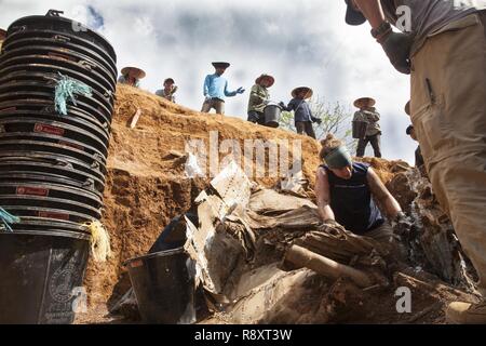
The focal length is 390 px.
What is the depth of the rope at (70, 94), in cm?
272.3
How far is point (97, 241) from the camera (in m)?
2.73
